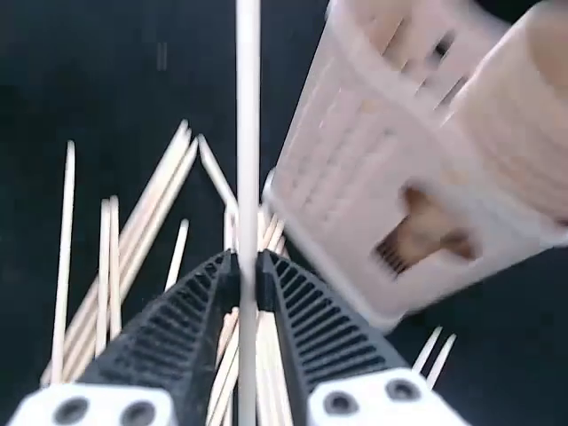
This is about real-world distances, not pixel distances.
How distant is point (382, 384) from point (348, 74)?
0.149 meters

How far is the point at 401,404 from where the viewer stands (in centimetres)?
7.3

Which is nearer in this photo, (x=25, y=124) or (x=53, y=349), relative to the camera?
(x=53, y=349)

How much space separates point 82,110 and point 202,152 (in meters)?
0.098

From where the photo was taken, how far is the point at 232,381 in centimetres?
24.7

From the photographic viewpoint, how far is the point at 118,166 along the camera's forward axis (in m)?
0.300

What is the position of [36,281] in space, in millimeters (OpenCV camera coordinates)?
(-151, 47, 253)

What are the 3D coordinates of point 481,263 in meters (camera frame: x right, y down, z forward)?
(0.096, 0.026, 0.191)

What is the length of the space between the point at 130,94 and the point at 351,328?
0.978 feet

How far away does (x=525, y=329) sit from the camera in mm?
309

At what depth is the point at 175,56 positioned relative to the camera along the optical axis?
357 mm

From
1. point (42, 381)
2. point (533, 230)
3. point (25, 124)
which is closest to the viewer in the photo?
point (533, 230)

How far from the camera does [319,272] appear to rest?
0.294 metres

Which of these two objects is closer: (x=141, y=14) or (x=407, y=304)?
(x=407, y=304)

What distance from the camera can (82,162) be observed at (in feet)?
0.967

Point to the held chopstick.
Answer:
(247, 133)

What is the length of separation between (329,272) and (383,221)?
0.265ft

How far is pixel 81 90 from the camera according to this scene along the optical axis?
0.323 m
